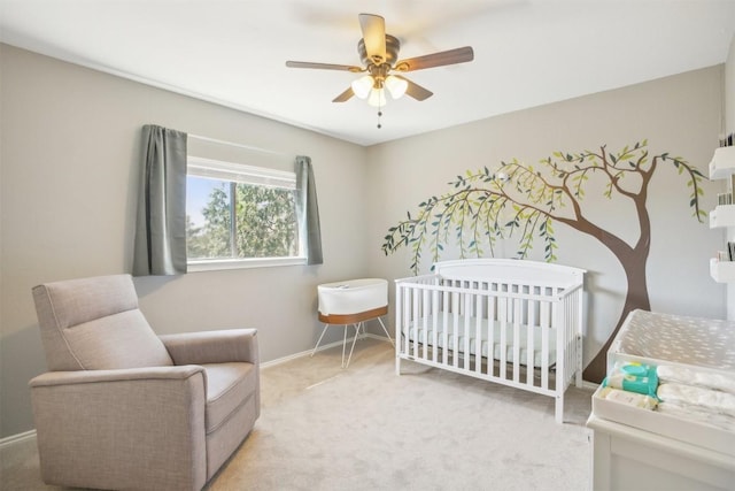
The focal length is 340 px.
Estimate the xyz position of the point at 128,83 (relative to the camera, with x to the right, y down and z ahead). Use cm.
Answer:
(-169, -114, 242)

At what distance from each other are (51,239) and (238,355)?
4.47ft

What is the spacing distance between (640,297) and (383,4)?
103 inches

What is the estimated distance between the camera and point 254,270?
10.3ft

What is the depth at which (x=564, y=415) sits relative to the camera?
7.52 ft

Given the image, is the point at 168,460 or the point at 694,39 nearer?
the point at 168,460

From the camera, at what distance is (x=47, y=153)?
2.11 meters

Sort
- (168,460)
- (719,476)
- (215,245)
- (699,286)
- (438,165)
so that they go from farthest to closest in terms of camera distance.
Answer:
(438,165) > (215,245) > (699,286) > (168,460) > (719,476)

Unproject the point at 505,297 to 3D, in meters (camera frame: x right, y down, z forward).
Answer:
(1.01, 0.38, 2.50)

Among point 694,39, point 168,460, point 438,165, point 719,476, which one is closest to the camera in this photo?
point 719,476

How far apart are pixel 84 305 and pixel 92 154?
43.0 inches

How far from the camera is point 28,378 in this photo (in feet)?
6.79

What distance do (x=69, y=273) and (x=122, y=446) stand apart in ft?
4.16

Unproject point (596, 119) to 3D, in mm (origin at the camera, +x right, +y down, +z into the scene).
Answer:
(1784, -984, 2670)

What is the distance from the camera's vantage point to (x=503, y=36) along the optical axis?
1906mm

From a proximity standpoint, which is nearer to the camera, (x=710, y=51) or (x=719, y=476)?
(x=719, y=476)

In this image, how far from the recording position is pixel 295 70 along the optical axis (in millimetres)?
2301

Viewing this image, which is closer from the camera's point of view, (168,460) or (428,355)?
(168,460)

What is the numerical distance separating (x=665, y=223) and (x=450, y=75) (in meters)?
1.84

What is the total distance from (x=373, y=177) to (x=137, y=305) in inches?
110

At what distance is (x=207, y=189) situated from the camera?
293 centimetres

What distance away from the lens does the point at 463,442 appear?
201 centimetres

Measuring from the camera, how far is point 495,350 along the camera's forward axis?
2506 millimetres
